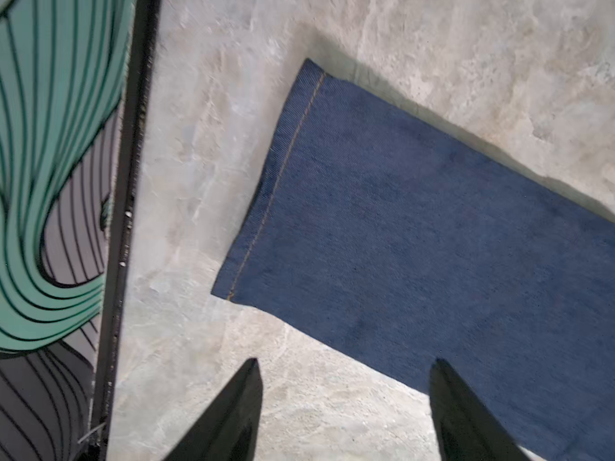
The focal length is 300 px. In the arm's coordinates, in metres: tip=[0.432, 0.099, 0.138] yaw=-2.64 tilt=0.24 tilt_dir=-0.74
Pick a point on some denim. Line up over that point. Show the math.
Denim: at (402, 247)
Where the gripper would land: (359, 228)
Gap right in the picture ~ 0.031 m
Gap up in the picture ~ -0.014 m
Picture right, in the arm's axes = (cos(yaw), sin(yaw)) = (cos(-2.64), sin(-2.64)) = (-0.877, -0.481)
Picture up, in the arm's axes = (-sin(yaw), cos(yaw)) = (0.481, -0.877)
Move = gap right * picture right + gap up * picture up = 0.031 * (-0.877, -0.481) + (-0.014) * (0.481, -0.877) = (-0.034, -0.003) m
Target = tip + move = (0.432, 0.099) + (-0.034, -0.003) = (0.398, 0.096) m
Length of the move = sqrt((-0.034)**2 + (-0.003)**2) = 0.034 m
Already lined up (within 0.02 m)? 0.034 >= 0.02, so no
